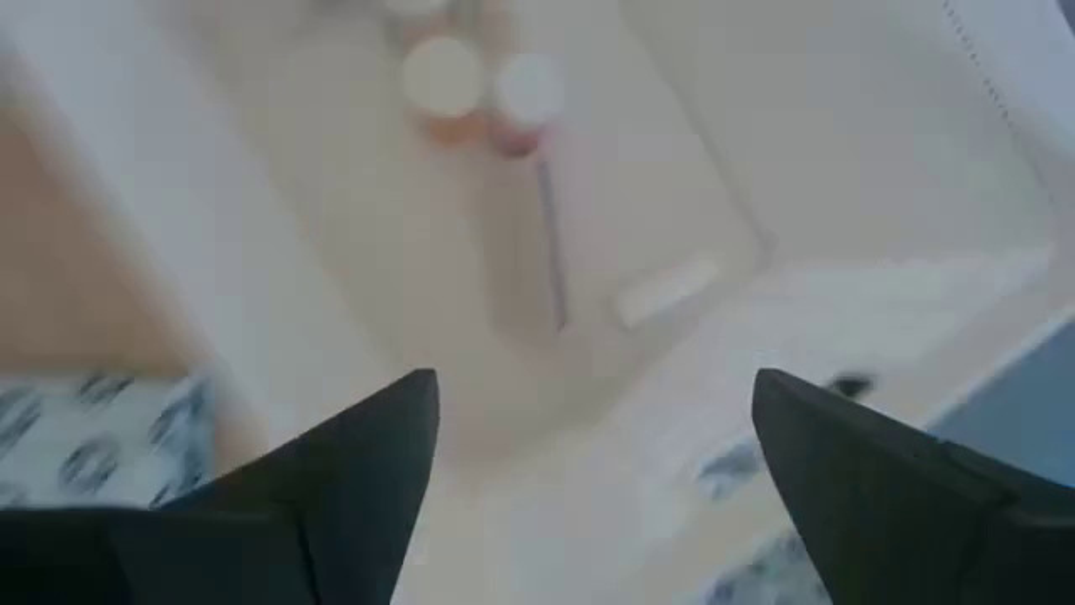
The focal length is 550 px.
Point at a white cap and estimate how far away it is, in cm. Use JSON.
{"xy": [442, 64], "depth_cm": 31.5}
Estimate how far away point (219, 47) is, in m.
0.34
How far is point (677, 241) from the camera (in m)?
0.40
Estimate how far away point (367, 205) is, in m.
0.36
